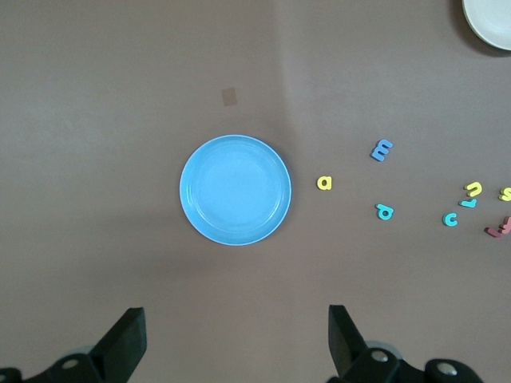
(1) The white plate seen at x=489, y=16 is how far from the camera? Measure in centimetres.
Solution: 50.8 centimetres
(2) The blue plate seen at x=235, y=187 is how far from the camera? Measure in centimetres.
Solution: 56.7 centimetres
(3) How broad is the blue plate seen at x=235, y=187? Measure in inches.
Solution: 7.8 inches
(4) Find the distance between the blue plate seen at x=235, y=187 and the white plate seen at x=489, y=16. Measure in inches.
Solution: 20.1 inches
